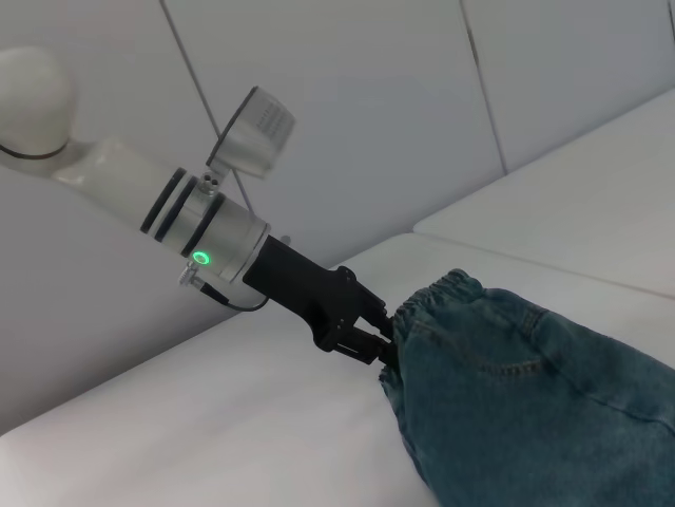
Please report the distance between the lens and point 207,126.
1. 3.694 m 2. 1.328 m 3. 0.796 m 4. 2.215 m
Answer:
3.
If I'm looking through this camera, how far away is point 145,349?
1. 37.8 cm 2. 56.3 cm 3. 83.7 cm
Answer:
3.
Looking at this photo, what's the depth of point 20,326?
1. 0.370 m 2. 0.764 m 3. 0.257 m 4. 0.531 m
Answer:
2.
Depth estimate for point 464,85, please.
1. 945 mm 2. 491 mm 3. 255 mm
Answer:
1.
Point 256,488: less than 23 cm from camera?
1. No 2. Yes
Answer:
1.
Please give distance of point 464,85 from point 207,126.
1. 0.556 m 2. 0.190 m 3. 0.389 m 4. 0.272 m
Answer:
3.
